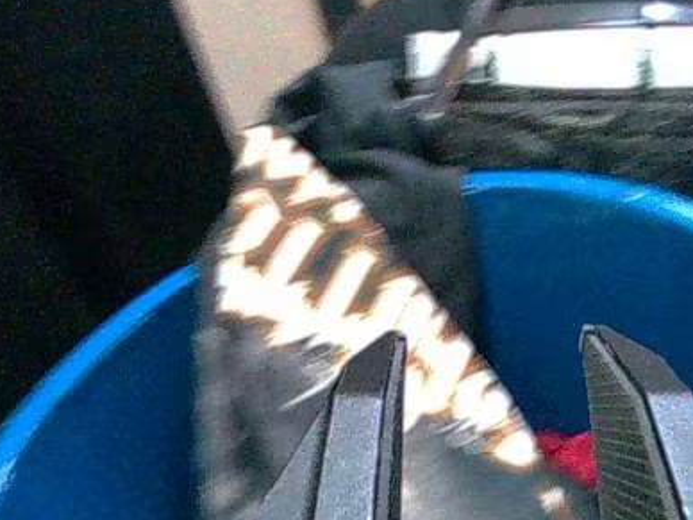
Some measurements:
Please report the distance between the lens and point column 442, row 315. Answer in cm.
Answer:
Roughly 34.0cm.
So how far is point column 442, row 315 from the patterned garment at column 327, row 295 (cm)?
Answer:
Roughly 5.6cm.
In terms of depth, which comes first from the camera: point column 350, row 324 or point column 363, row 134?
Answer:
Point column 350, row 324.
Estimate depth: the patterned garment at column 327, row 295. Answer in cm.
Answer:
Roughly 32.6cm.
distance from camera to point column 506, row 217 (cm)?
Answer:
Roughly 33.6cm.
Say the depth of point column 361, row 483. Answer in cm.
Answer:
Roughly 7.6cm.
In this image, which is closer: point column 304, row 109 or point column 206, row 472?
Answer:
Point column 206, row 472.
